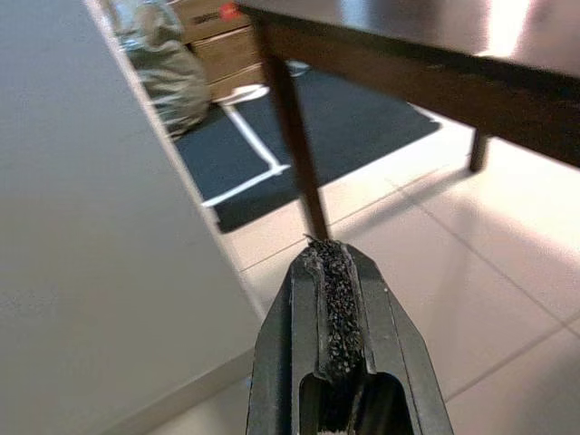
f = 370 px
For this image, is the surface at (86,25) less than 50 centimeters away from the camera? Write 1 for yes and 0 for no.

1

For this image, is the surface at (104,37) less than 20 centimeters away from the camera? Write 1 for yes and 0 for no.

0

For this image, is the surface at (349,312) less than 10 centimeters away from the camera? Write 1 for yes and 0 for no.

1

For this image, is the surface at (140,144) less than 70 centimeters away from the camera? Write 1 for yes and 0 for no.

1

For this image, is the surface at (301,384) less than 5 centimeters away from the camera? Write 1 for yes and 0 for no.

0

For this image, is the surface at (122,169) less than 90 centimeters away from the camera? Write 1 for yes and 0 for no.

1

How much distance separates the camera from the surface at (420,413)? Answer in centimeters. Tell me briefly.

Estimated at 6.2 centimeters.

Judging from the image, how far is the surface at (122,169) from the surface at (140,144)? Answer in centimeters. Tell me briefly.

Just about 4.2 centimeters.

